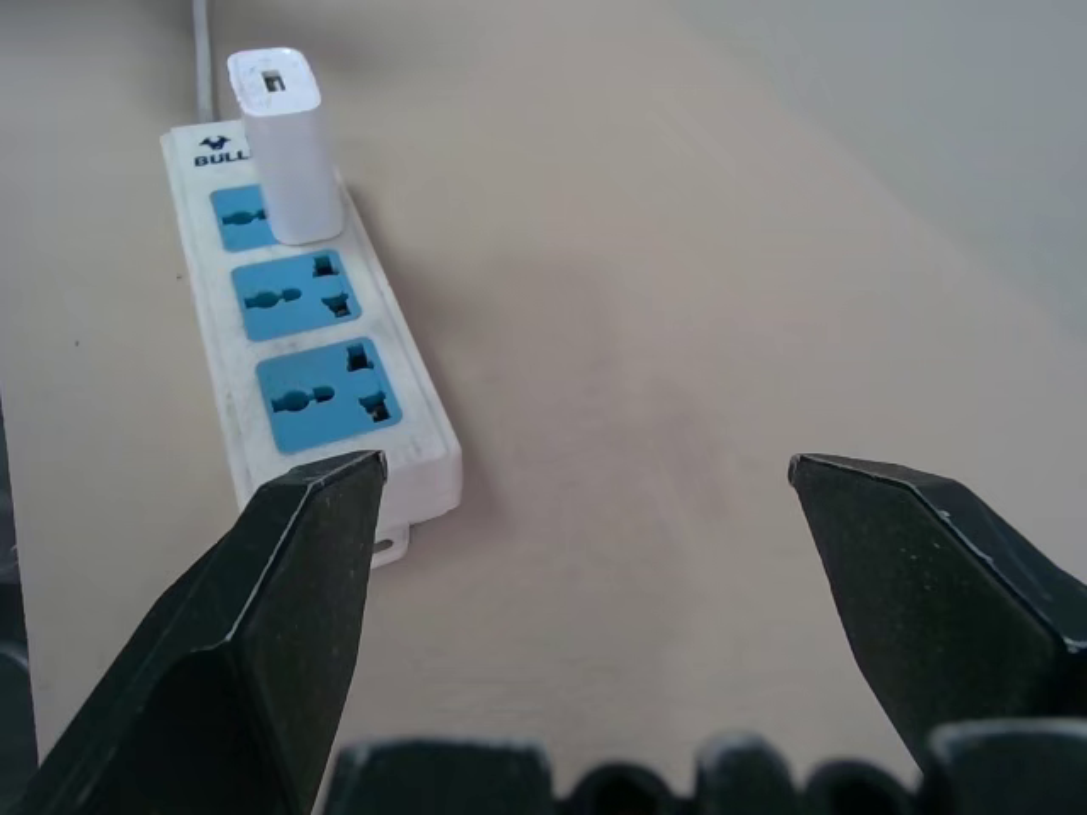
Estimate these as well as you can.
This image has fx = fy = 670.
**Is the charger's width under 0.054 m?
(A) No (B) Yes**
(B) Yes

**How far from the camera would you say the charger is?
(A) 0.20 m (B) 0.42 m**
(A) 0.20 m

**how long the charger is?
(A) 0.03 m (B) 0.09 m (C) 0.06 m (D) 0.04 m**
(C) 0.06 m

